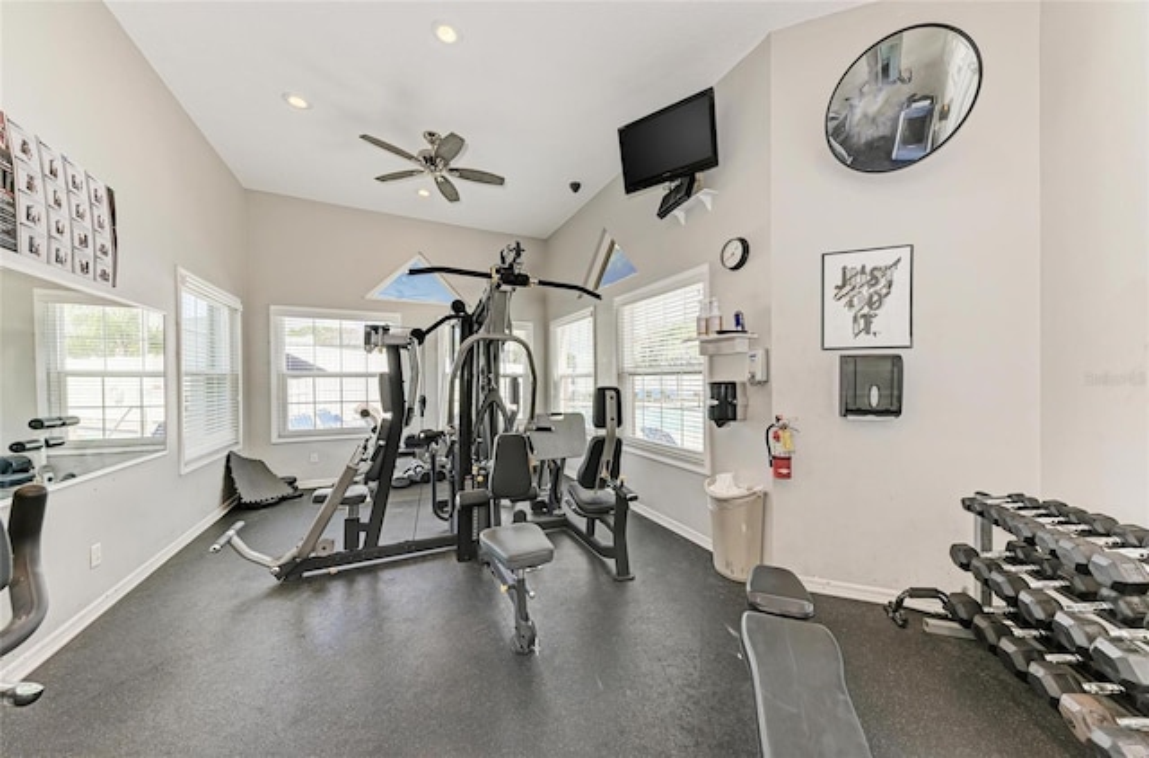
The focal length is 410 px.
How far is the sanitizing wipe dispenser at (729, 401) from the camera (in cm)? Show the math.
Edge pixels: (721, 380), (721, 427)
Physical span ≈ 33.6 cm
Apparent span = 427 - 380 = 47 px
Distance = focal length · physical span / apparent span = 410 · 33.6 / 47 = 293.1 cm
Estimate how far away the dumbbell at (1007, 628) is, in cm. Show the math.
Edge pixels: (971, 624), (1039, 645)
Physical span ≈ 31.6 cm
Apparent span = √((1039 - 971)² + (645 - 624)²) = 71 px
Distance = focal length · physical span / apparent span = 410 · 31.6 / 71 = 182.5 cm
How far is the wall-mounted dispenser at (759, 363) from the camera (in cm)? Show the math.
Edge pixels: (758, 348), (758, 385)
Physical span ≈ 24.7 cm
Apparent span = 385 - 348 = 37 px
Distance = focal length · physical span / apparent span = 410 · 24.7 / 37 = 273.7 cm
